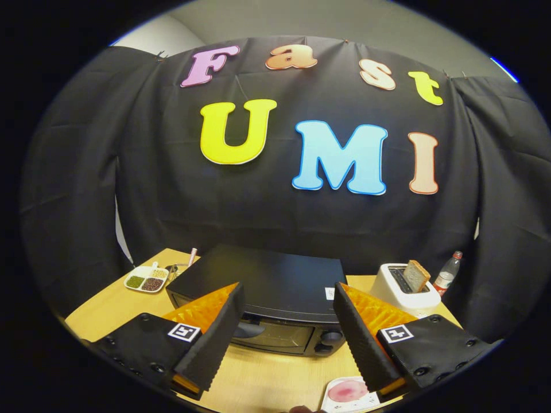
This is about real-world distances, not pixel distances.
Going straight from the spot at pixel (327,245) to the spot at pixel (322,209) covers 0.162 m.
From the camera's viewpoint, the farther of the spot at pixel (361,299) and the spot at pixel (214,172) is the spot at pixel (214,172).
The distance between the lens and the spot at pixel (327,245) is 0.661 m.
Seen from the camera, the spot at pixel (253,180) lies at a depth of 0.659 m.
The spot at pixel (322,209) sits 0.644 m from the camera.
